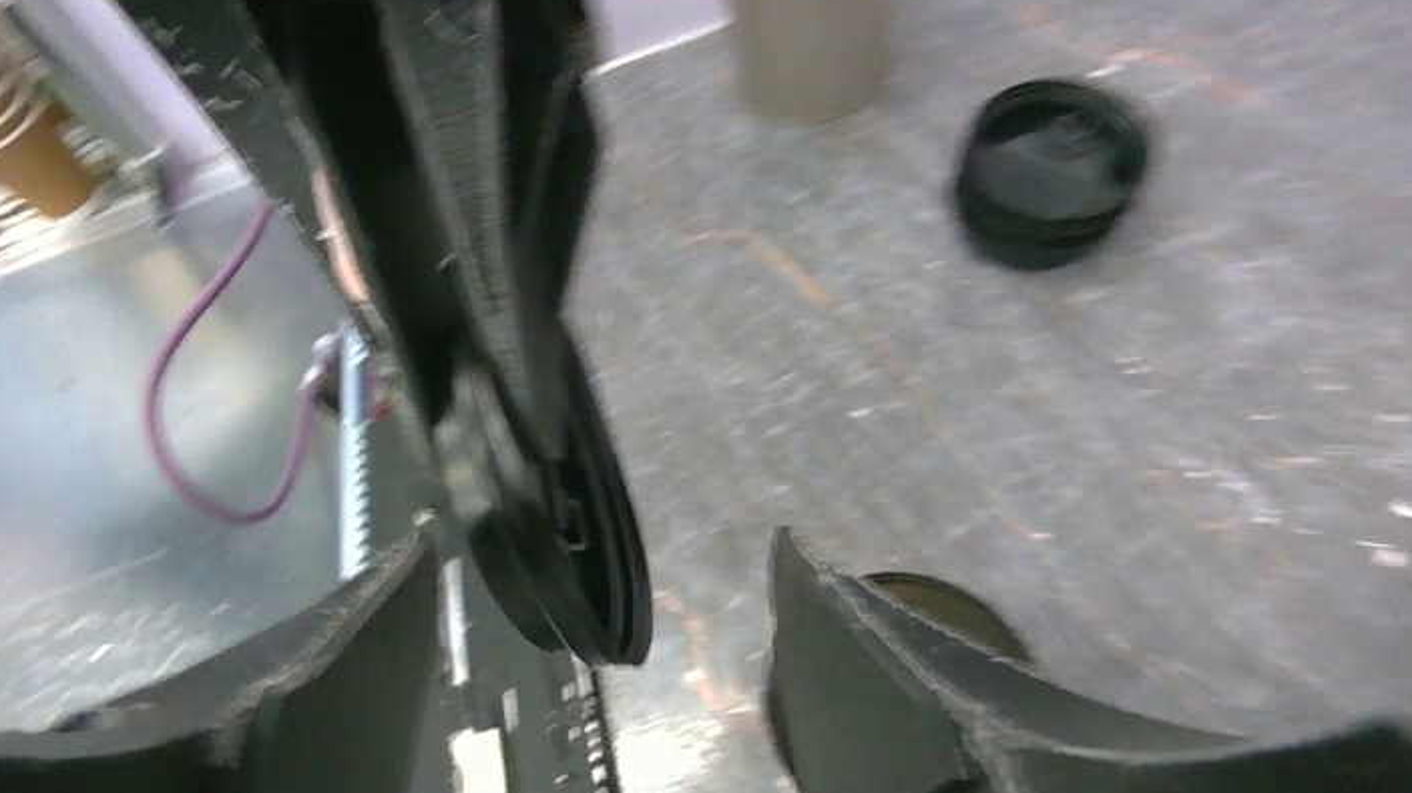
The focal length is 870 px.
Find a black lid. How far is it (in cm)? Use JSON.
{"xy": [1057, 143], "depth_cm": 45.1}
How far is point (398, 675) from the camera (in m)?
0.116
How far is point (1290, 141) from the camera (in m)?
0.469
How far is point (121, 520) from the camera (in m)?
0.557
